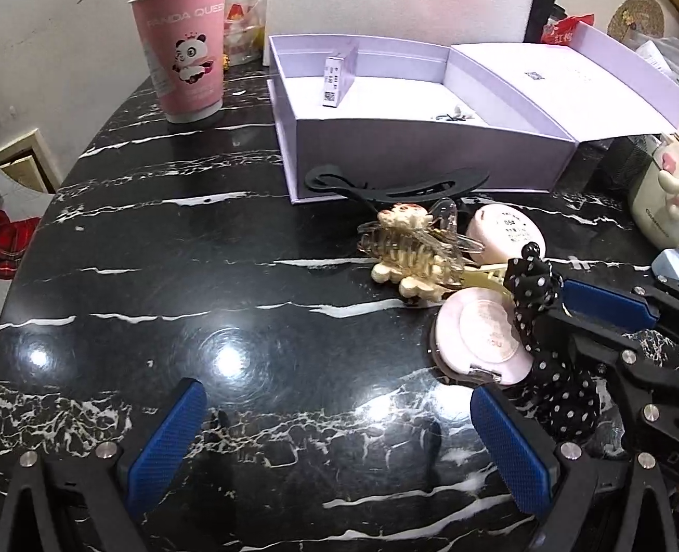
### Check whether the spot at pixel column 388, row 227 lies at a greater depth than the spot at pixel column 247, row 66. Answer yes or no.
no

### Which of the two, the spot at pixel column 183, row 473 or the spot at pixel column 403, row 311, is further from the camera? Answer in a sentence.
Of the spot at pixel column 183, row 473 and the spot at pixel column 403, row 311, the more remote from the camera is the spot at pixel column 403, row 311.

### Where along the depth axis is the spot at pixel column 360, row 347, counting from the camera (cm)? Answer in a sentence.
The range from the camera to the spot at pixel column 360, row 347 is 13.9 centimeters.

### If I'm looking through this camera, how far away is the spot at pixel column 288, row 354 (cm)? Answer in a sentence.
From the viewpoint of this photo, the spot at pixel column 288, row 354 is 13.5 centimeters away.

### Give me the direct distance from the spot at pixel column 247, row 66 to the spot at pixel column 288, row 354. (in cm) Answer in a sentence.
From the spot at pixel column 247, row 66 to the spot at pixel column 288, row 354 it is 38.8 centimeters.

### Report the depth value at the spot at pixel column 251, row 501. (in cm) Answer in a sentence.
The spot at pixel column 251, row 501 is at a depth of 9.6 centimeters.

